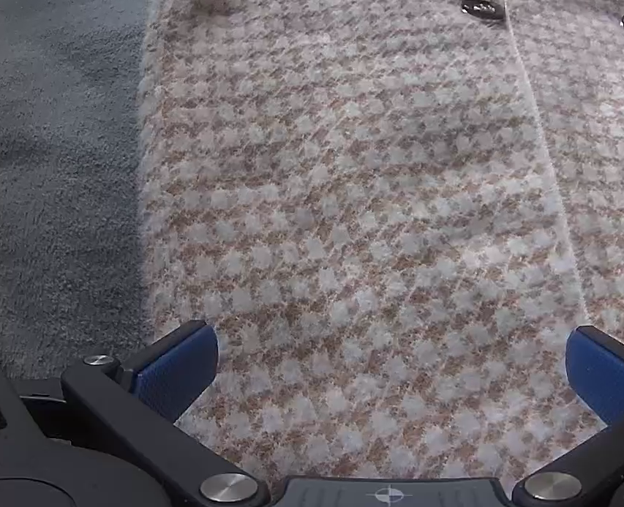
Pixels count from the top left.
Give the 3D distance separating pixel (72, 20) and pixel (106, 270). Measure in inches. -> About 6.7 in.
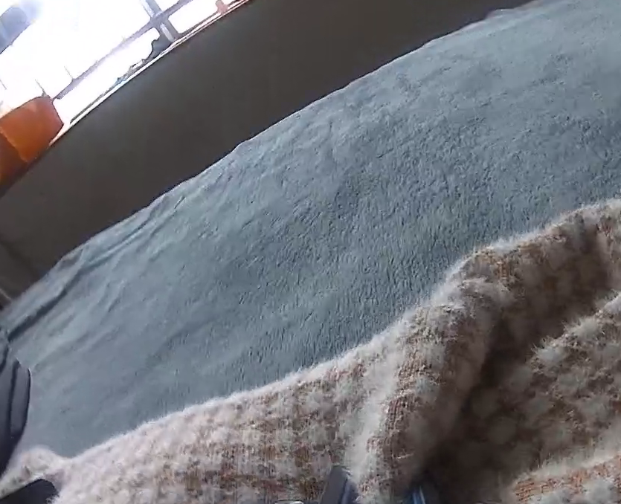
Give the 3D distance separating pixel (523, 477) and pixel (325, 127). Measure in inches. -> About 16.7 in.
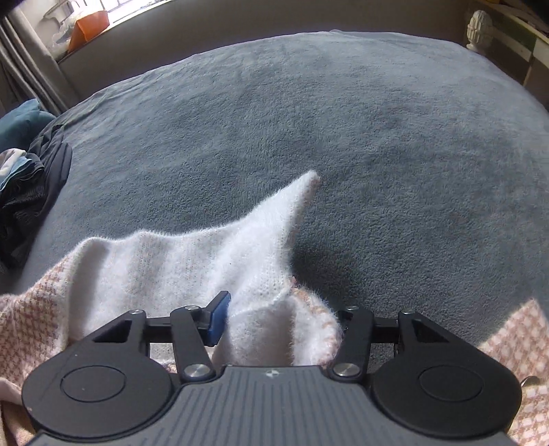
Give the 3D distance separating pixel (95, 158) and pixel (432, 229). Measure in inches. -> About 17.8 in.
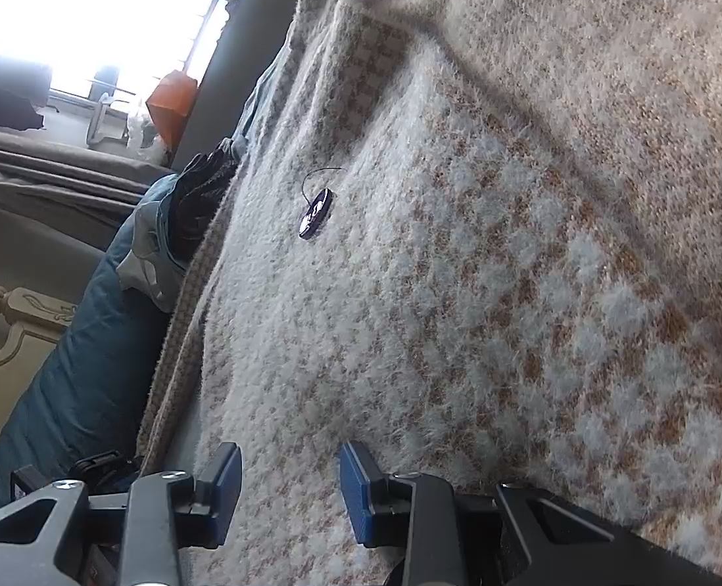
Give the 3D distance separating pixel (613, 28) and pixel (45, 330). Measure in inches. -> About 64.3 in.
